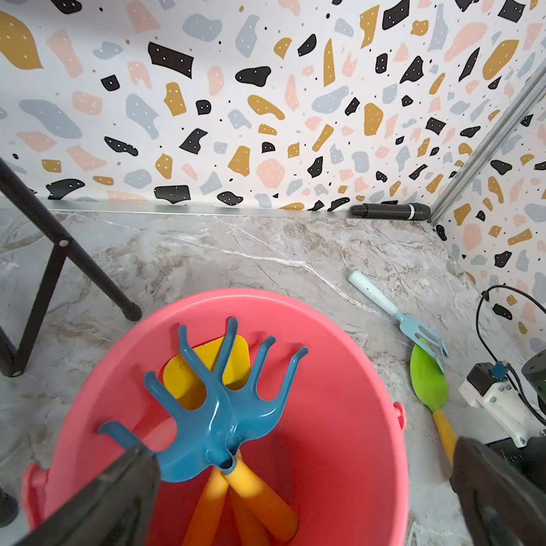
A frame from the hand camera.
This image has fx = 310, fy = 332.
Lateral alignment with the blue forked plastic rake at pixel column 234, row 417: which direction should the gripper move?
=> left
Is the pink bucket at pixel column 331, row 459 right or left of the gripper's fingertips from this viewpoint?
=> right
